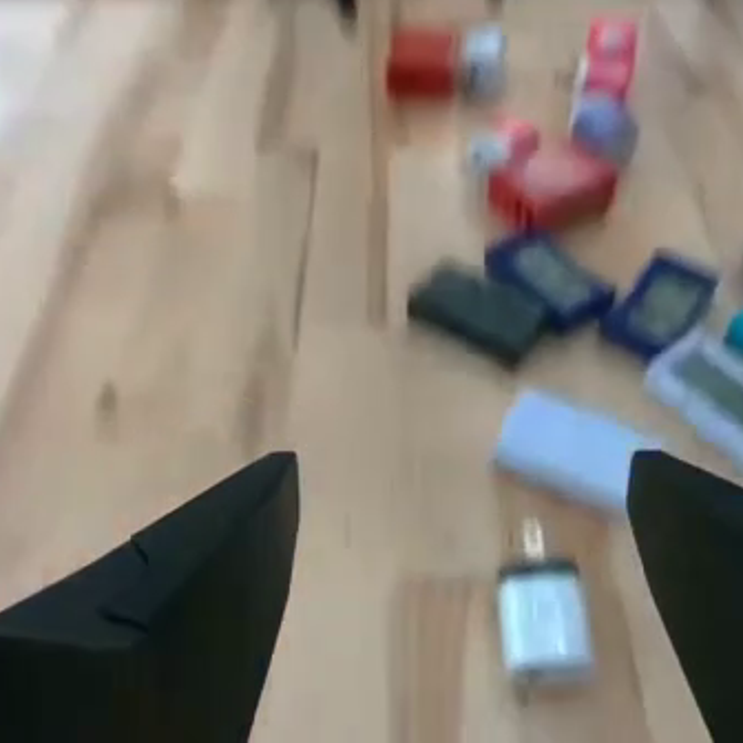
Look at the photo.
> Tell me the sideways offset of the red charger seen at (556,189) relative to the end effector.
7.1 centimeters to the right
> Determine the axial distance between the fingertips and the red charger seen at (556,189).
29.4 centimeters
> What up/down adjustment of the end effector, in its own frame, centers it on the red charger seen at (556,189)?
0.6 centimeters up
